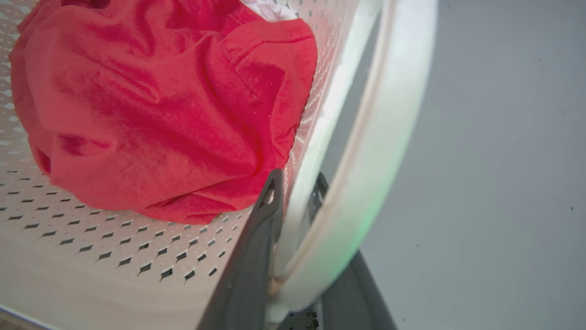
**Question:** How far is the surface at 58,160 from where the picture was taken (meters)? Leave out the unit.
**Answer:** 0.163

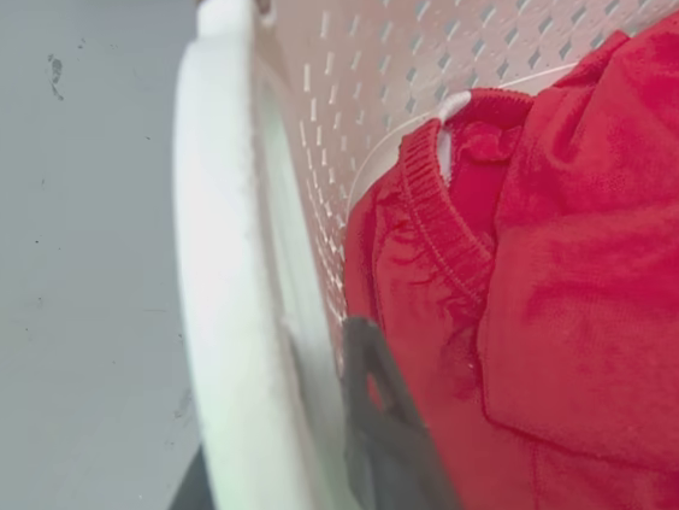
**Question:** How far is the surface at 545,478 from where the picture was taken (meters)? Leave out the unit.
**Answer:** 0.205

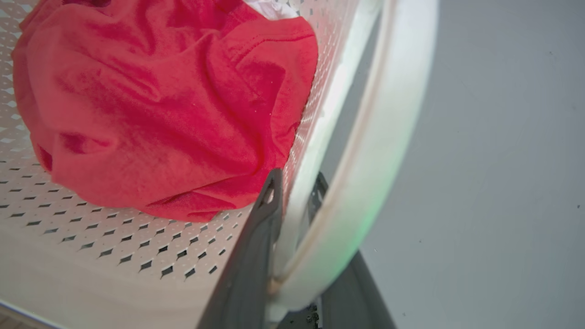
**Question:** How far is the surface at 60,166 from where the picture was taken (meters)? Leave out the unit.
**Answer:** 0.164

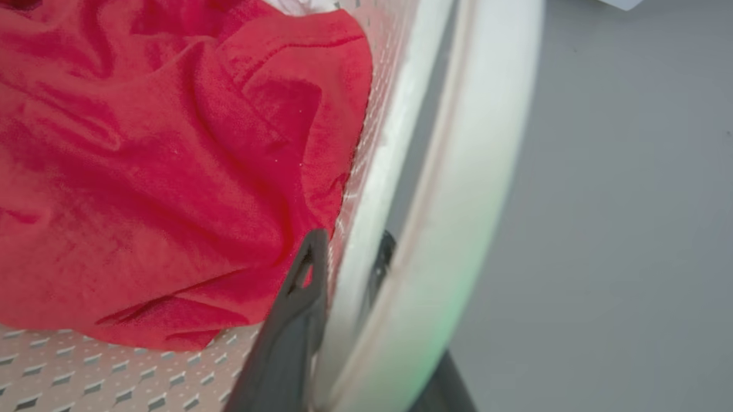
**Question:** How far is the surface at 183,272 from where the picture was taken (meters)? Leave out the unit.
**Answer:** 0.178

